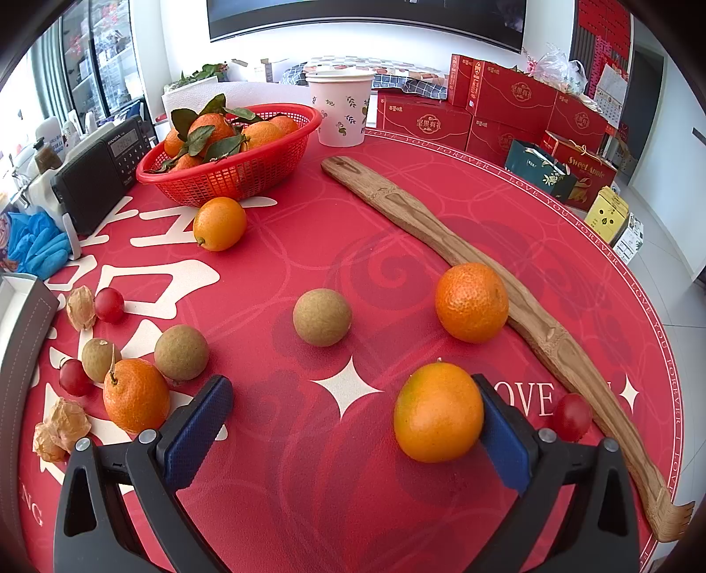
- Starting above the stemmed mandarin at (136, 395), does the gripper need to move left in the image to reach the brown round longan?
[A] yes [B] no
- [B]
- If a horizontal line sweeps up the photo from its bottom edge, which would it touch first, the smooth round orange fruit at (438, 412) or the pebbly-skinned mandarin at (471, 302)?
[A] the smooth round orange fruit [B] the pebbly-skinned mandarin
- [A]
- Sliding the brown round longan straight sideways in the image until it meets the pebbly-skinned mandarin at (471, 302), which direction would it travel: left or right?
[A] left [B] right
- [B]
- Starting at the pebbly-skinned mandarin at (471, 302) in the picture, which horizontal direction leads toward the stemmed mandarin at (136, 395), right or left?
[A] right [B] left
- [B]
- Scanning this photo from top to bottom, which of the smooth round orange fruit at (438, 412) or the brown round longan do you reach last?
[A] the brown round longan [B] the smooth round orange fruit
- [B]
